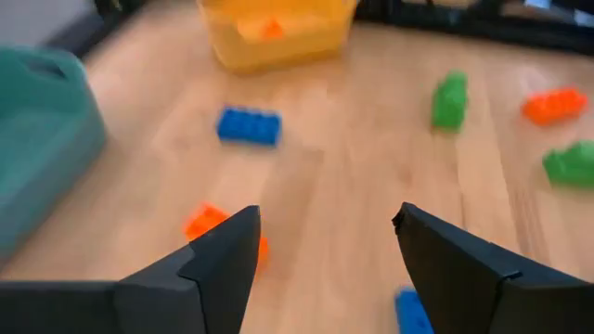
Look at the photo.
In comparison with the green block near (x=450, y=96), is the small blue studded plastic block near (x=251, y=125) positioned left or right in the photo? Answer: left
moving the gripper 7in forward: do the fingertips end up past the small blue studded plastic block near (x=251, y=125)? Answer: No.
